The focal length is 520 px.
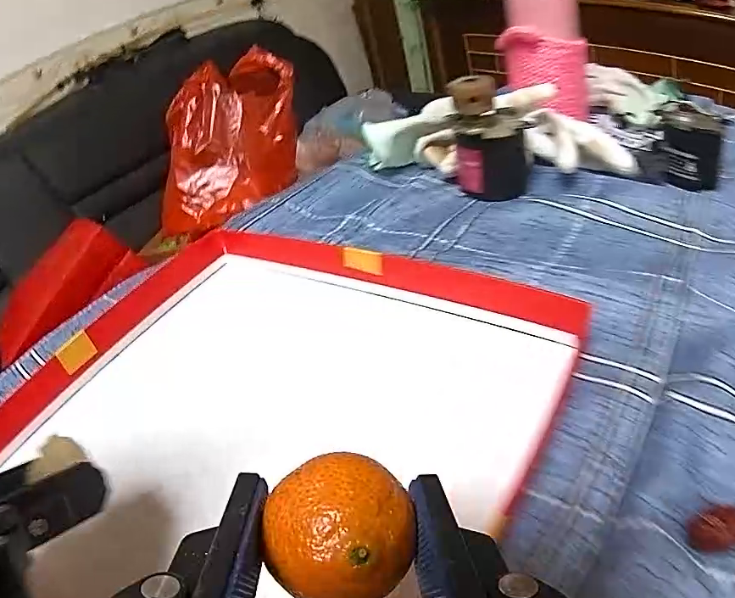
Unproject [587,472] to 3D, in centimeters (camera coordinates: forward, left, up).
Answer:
(19.2, -9.1, -6.9)

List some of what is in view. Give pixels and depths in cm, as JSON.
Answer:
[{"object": "orange", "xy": [338, 528], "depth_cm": 9.1}]

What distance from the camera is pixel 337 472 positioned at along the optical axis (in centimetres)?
10.1

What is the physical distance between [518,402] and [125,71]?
50.73 inches

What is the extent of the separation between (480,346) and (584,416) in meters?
0.066

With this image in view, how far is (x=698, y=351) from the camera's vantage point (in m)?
0.225

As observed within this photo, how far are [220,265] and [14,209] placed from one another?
2.768ft

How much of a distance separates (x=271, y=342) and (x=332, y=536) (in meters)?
0.207

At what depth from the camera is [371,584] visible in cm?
8.9

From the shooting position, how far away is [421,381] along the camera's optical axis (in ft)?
0.809

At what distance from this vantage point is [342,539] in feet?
0.296

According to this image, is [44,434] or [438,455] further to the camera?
[44,434]

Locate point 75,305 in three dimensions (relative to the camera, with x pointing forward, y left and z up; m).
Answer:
(0.753, 0.472, -0.002)

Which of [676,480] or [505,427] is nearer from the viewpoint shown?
[676,480]

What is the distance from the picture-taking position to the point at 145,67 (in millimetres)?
1148

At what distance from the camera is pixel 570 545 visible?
0.166 metres

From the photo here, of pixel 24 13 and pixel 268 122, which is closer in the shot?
pixel 268 122

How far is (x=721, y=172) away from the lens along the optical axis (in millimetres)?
371
